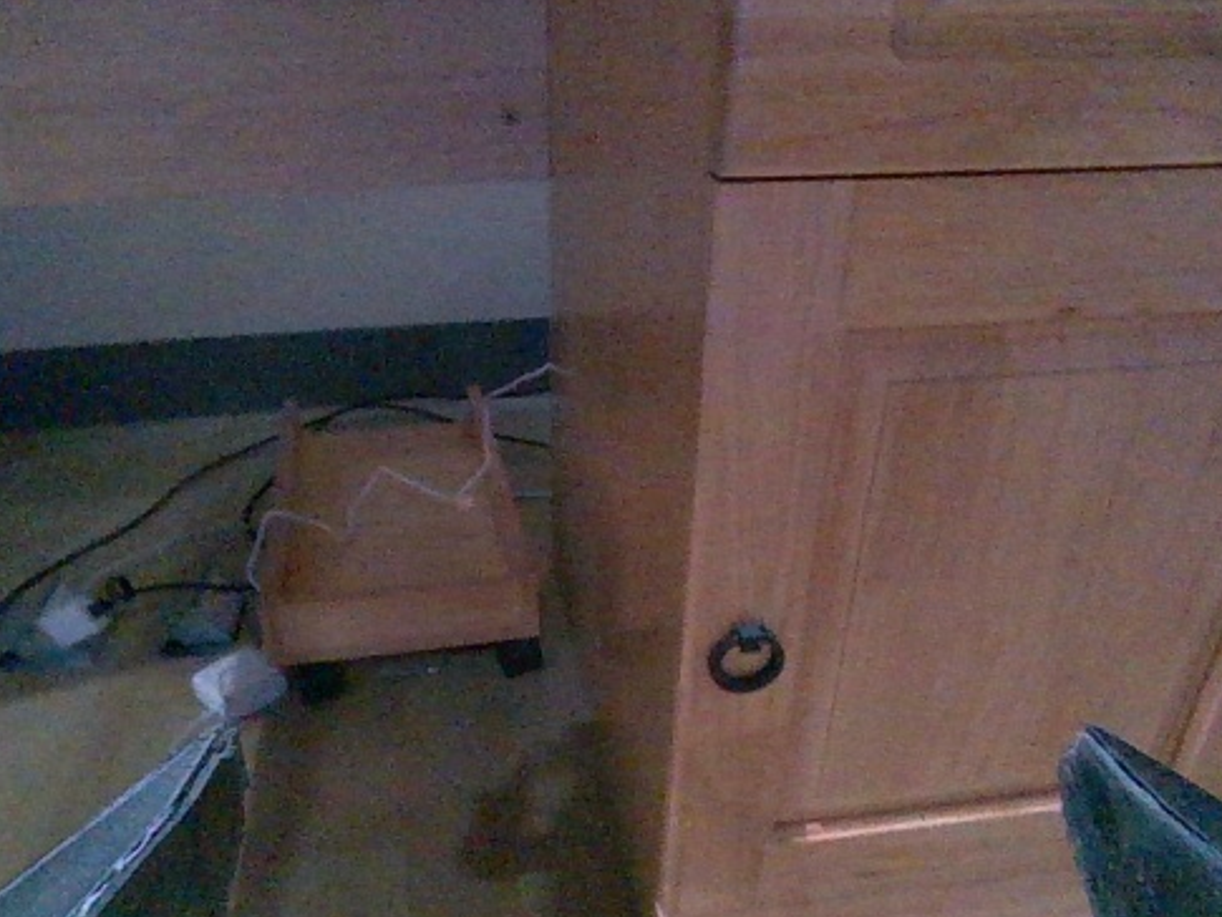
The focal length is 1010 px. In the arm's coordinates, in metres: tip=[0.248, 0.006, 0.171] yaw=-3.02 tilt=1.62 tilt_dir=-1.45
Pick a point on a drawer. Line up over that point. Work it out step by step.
Drawer: at (900, 49)
Where the gripper would land: below the picture
Gap right in the picture ≈ 0.120 m
Gap up in the picture ≈ 0.337 m
Picture right, in the arm's axes = (cos(yaw), sin(yaw)) = (cos(-3.02), sin(-3.02)) = (-0.993, -0.121)
Picture up, in the arm's axes = (-sin(yaw), cos(yaw)) = (0.121, -0.993)
Move = gap right * picture right + gap up * picture up = 0.120 * (-0.993, -0.121) + 0.337 * (0.121, -0.993) = (-0.078, -0.349) m
New position = tip + move = (0.248, 0.006) + (-0.078, -0.349) = (0.170, -0.343) m
Distance to move = sqrt((-0.078)^2 + (-0.349)^2) = 0.358 m
Lined up before the move (within 0.02 m)? 0.358 >= 0.02, so no
